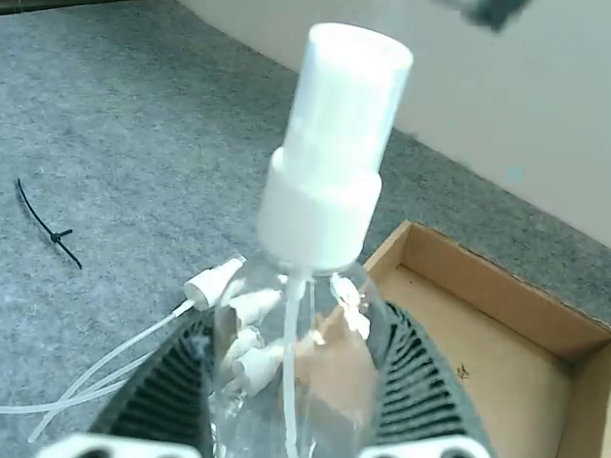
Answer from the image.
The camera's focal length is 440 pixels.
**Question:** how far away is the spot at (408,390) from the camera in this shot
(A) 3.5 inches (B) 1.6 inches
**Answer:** (A) 3.5 inches

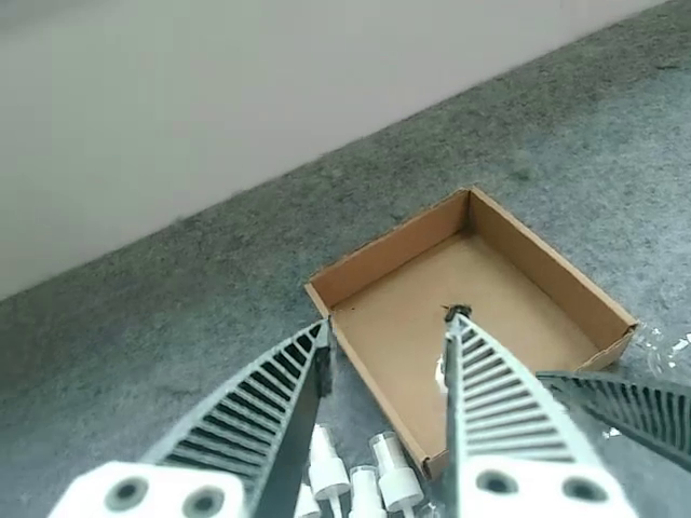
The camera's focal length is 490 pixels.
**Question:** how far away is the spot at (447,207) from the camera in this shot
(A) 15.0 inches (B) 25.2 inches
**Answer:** (A) 15.0 inches

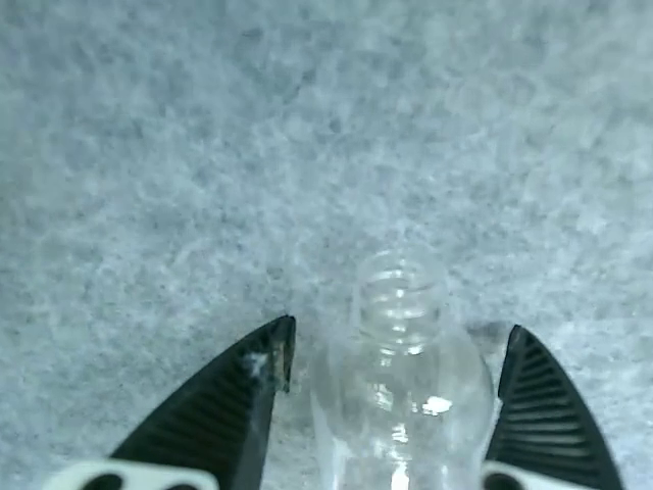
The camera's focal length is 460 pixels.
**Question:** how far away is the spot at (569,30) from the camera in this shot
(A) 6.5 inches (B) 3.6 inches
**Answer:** (B) 3.6 inches

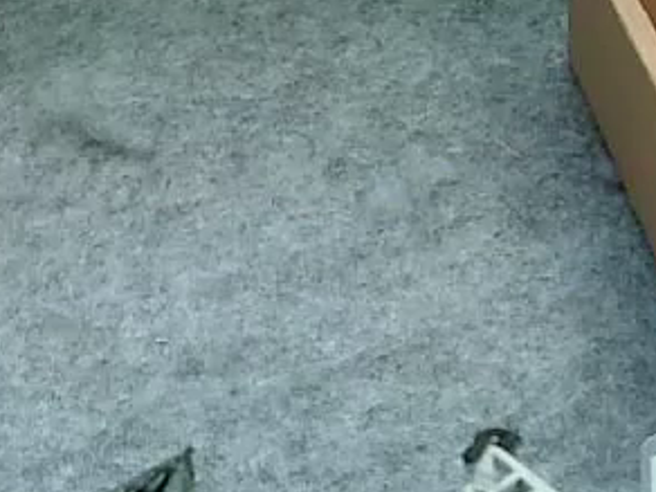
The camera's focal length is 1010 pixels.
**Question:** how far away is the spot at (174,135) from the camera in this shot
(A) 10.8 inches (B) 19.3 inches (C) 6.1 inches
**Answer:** (A) 10.8 inches

